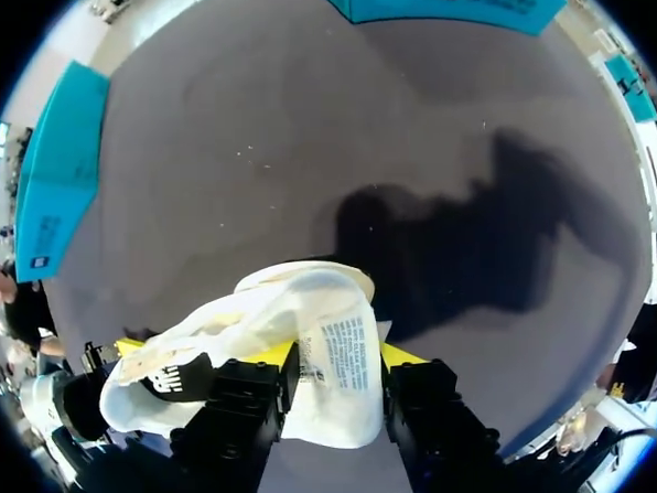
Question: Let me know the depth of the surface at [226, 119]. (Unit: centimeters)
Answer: 18.6cm

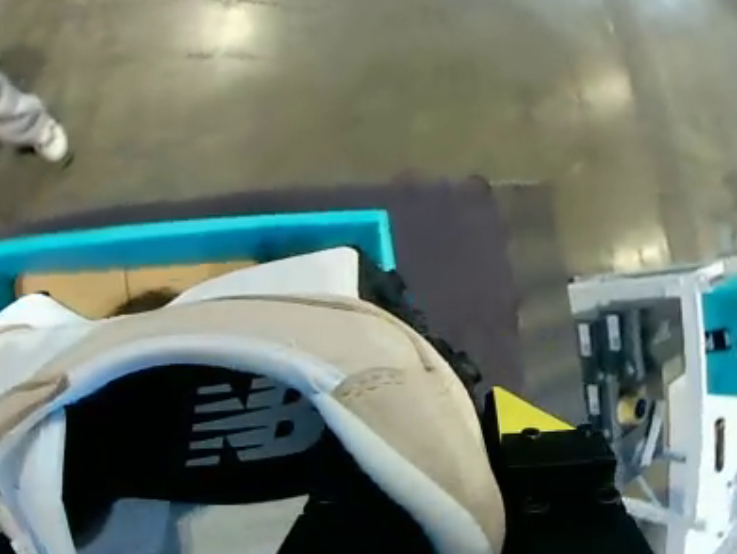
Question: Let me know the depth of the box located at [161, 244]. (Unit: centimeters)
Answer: 24.1cm

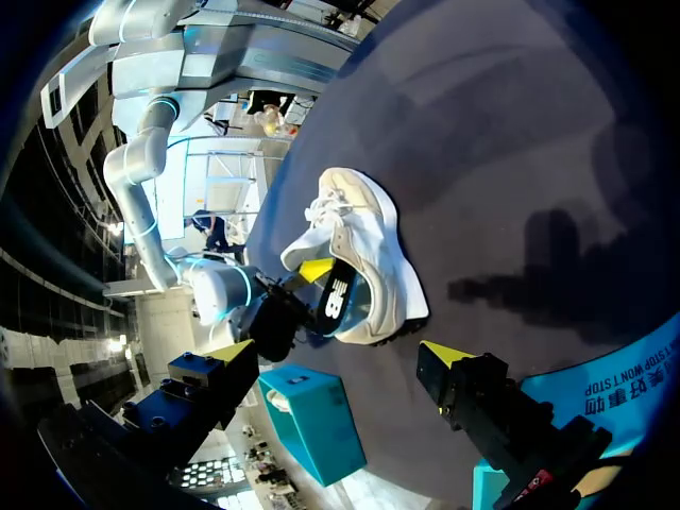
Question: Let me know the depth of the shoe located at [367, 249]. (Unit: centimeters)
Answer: 27.0cm

